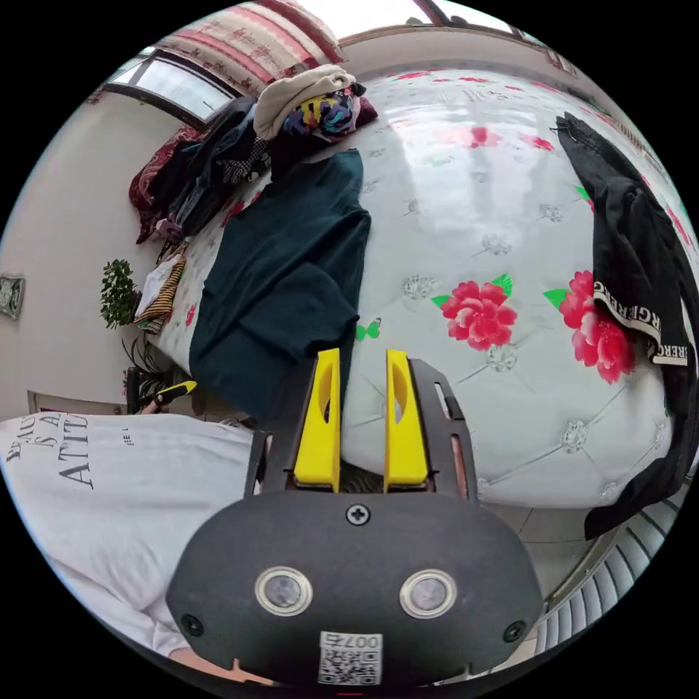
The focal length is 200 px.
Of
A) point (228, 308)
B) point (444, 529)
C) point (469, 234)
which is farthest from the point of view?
point (228, 308)

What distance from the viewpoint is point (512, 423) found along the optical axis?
0.159 metres

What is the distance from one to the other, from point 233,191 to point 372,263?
98.6 centimetres

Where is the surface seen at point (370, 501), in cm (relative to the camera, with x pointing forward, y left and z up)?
(4.7, -0.5, -3.9)

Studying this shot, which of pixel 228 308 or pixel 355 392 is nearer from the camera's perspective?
pixel 355 392

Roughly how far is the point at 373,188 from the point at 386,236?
13.1 cm

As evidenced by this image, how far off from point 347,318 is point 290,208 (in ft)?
1.115

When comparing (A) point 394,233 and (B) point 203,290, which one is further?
(B) point 203,290

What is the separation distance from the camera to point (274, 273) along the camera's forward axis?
338 millimetres

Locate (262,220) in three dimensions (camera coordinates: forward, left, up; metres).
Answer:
(0.426, 0.227, 0.346)

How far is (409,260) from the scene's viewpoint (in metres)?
0.242

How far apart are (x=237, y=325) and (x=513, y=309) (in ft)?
1.494

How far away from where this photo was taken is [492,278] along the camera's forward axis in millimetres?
192

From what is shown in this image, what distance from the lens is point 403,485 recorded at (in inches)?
2.30

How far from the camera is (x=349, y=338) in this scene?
0.826ft

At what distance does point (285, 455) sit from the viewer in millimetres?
65

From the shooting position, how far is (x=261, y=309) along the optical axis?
34.2 cm

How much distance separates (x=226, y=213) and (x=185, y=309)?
0.436 meters

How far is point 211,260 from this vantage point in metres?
0.579

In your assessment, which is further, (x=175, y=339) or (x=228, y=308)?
(x=175, y=339)

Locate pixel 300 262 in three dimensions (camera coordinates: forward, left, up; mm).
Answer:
(313, 85, 156)

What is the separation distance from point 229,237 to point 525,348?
72.5 cm

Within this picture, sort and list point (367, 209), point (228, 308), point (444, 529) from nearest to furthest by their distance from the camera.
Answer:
point (444, 529) → point (367, 209) → point (228, 308)
